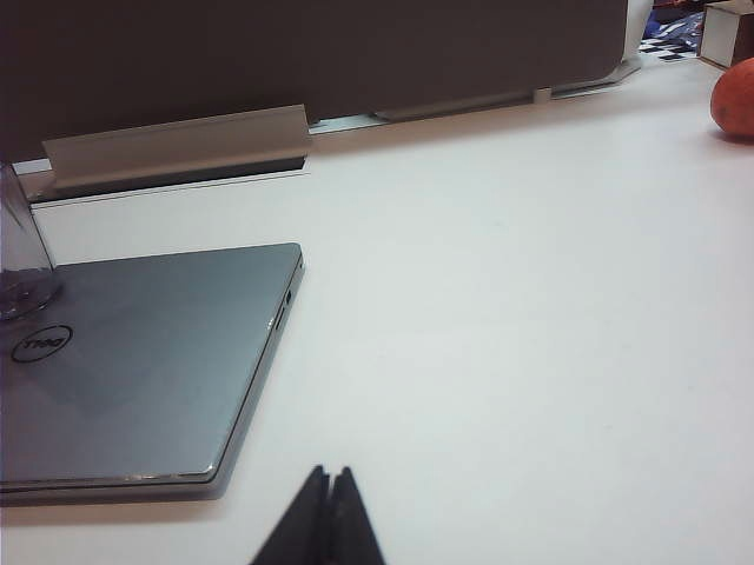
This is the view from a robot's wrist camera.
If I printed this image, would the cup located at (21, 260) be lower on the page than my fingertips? no
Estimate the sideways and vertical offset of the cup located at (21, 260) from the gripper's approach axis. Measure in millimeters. 259 left, 109 down
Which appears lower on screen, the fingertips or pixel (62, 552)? pixel (62, 552)
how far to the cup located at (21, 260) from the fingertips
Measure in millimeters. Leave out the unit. 391
